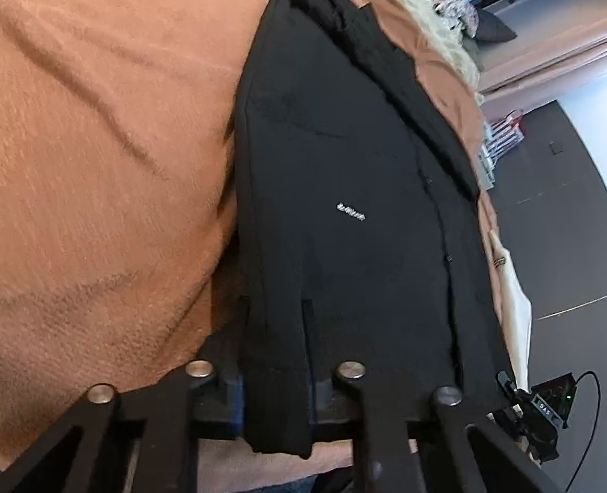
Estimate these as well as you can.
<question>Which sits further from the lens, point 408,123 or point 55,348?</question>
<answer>Point 408,123</answer>
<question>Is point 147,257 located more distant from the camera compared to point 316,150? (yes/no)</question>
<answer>No</answer>
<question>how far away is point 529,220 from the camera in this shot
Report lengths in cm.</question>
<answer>About 154.0cm</answer>
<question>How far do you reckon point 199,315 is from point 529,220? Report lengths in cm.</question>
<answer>About 198.1cm</answer>
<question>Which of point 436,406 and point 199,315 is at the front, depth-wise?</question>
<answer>Point 436,406</answer>
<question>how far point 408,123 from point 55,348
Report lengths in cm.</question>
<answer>About 42.9cm</answer>
